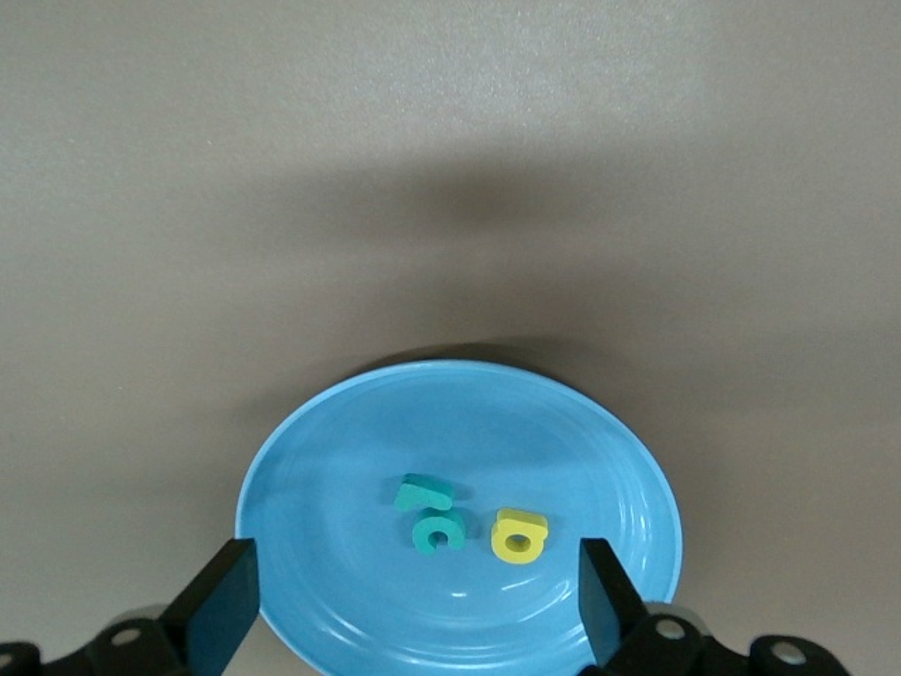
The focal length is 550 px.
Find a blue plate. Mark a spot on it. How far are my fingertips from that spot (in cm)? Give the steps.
Where the fingertips would meet: pixel (420, 550), depth ≈ 16.4 cm
Blue plate: pixel (355, 599), depth ≈ 27.4 cm
Forward = object depth - fingertip depth = 27.4 - 16.4 = 11.0 cm
Right of the fingertips ≈ -4.0 cm
Down from the fingertips ≈ 6.6 cm
Total distance = √(forward² + right² + down²) = √(11.0² + (-4.0)² + 6.6²) = 13.4 cm
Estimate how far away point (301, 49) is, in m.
0.193
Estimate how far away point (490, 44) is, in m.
0.189
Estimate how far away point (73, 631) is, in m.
0.306
